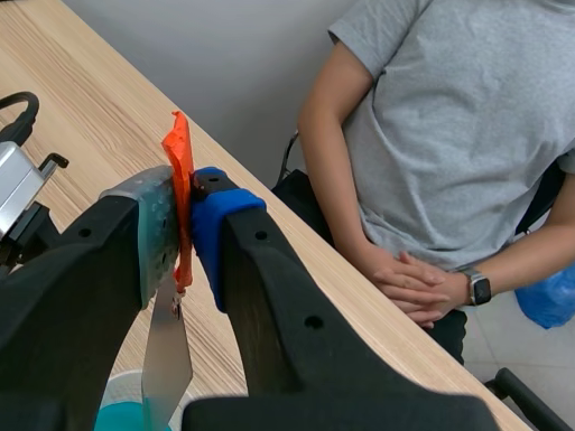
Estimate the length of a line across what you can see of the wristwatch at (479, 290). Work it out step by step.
Actual size ≈ 5.8 cm
Edge pixels: (475, 269), (482, 303)
Size in pixels = √((482 - 475)² + (303 - 269)²) = 35 px
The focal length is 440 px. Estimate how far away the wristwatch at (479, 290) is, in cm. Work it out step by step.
Depth = focal length × actual size / size in pixels = 440 × 5.8 / 35 = 72.9 cm
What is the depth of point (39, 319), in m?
0.068
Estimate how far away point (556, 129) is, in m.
0.691
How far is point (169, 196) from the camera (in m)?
0.119
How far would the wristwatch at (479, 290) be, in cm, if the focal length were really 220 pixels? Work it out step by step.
Depth = focal length × actual size / size in pixels = 220 × 5.8 / 35 = 36.5 cm
